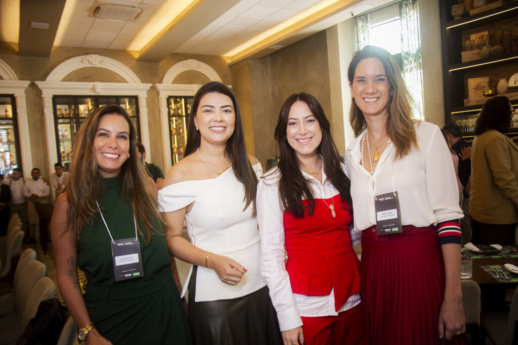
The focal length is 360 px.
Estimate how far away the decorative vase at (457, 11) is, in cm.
514.8
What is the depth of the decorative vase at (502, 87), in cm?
480.9
